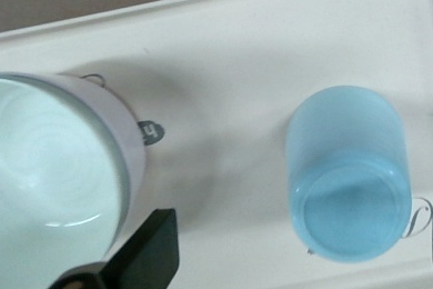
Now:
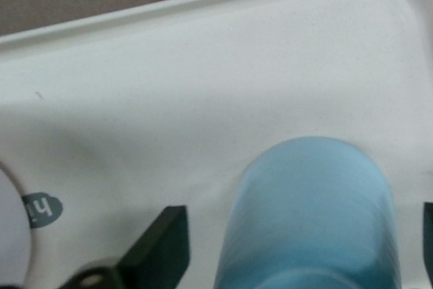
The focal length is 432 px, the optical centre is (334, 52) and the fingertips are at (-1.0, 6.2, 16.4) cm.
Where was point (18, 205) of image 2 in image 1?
[135, 128]
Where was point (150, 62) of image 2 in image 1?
[227, 29]
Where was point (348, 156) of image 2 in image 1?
[372, 100]
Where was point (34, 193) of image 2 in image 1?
[144, 121]
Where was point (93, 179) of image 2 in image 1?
[186, 112]
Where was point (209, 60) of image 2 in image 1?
[271, 28]
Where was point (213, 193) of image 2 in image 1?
[274, 125]
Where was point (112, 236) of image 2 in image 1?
[200, 153]
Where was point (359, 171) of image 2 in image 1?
[381, 111]
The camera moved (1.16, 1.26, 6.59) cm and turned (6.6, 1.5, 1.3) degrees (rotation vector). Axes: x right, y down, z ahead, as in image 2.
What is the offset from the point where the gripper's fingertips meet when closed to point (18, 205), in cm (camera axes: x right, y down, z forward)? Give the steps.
Same point in image 1: (135, 128)
Lens distortion: small
With the camera's turn undone = (135, 128) rotated by (-6.6, -1.5, -1.3) degrees = (118, 187)
Parallax in x = 118 − 18 = 100 px
Pixels from centre = 118 − 334 = -216 px
Depth = (focal length × move right − pixels from centre × move ahead) ÷ parallax = (432 × 1.16 − (-216) × 6.59) ÷ 100 = (501.12 − (-1423.44)) ÷ 100 = 1924.56 ÷ 100 = 19.2 cm
Right of the camera ≈ -14.2 cm
Down from the camera ≈ 6.9 cm
From the fingertips = (right, down, depth) − fingertips = (-14.2, 6.9, 19.2) − (-1.0, 6.2, 16.4) = (-13.2, 0.7, 2.8) cm
Between the fingers? no
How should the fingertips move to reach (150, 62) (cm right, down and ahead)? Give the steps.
Same point in image 1: (227, 29)
Lens distortion: small
With the camera's turn undone = (227, 29) rotated by (-6.6, -1.5, -1.3) degrees = (215, 81)
Parallax in x = 215 − 150 = 65 px
Pixels from centre = 215 − 334 = -119 px
Depth = (focal length × move right − pixels from centre × move ahead) ÷ parallax = (432 × 1.16 − (-119) × 6.59) ÷ 65 = (501.12 − (-784.21)) ÷ 65 = 1285.33 ÷ 65 = 19.8 cm
Right of the camera = (x − centre x) × depth ÷ focal length = (150 − 334) × 19.8 ÷ 432 = -8.4 cm
Down from the camera = (y − centre y) × depth ÷ focal length = (62 − 52) × 19.8 ÷ 432 = 0.5 cm
From the fingertips = (right, down, depth) − fingertips = (-8.4, 0.5, 19.8) − (-1.0, 6.2, 16.4) = (-7.4, -5.7, 3.4) cm
Between the fingers? no
